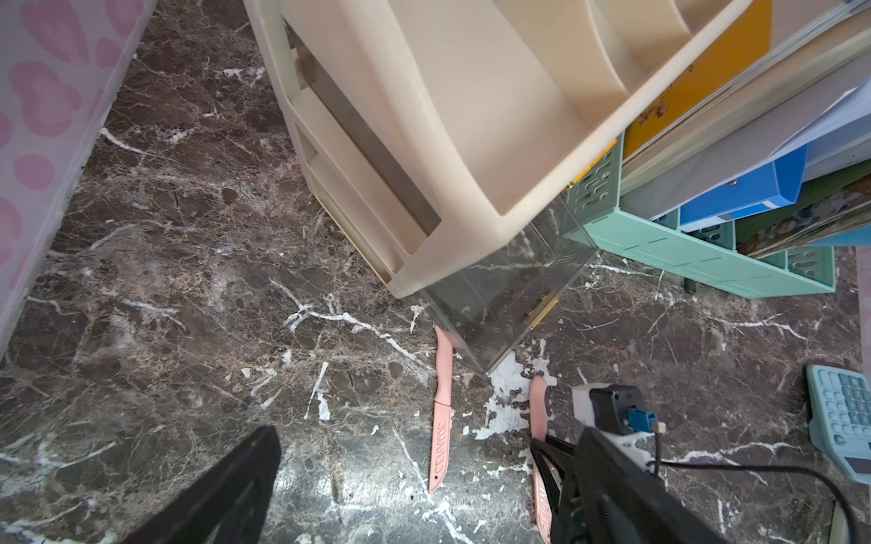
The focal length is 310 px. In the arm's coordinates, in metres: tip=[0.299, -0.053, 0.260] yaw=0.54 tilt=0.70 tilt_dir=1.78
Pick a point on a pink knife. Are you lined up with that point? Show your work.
Pink knife: at (440, 452)
Going straight down, the gripper lands at: (365, 364)
Gap right in the picture ≈ 0.082 m
Gap up in the picture ≈ -0.087 m
Picture right, in the arm's axes = (cos(yaw), sin(yaw)) = (cos(0.54), sin(0.54)) = (0.858, 0.514)
Picture up, in the arm's axes = (-sin(yaw), cos(yaw)) = (-0.514, 0.858)
Move = gap right × picture right + gap up × picture up = 0.082 × (0.858, 0.514) + (-0.087) × (-0.514, 0.858) = (0.115, -0.032) m
Target = tip + move = (0.299, -0.053) + (0.115, -0.032) = (0.414, -0.085) m
Length of the move = √(0.115² + (-0.032)²) = 0.119 m
Lined up (within 0.02 m)? 0.119 ≥ 0.02, so no
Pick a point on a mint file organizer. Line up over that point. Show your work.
Mint file organizer: at (700, 255)
Going straight down, the gripper lands at: (365, 364)
Gap right in the picture ≈ 0.387 m
Gap up in the picture ≈ 0.117 m
Picture right, in the arm's axes = (cos(yaw), sin(yaw)) = (cos(0.54), sin(0.54)) = (0.858, 0.514)
Picture up, in the arm's axes = (-sin(yaw), cos(yaw)) = (-0.514, 0.858)
Move = gap right × picture right + gap up × picture up = 0.387 × (0.858, 0.514) + 0.117 × (-0.514, 0.858) = (0.272, 0.299) m
Target = tip + move = (0.299, -0.053) + (0.272, 0.299) = (0.571, 0.246) m
Length of the move = √(0.272² + 0.299²) = 0.404 m
Lined up before the move (within 0.02 m)? 0.404 ≥ 0.02, so no
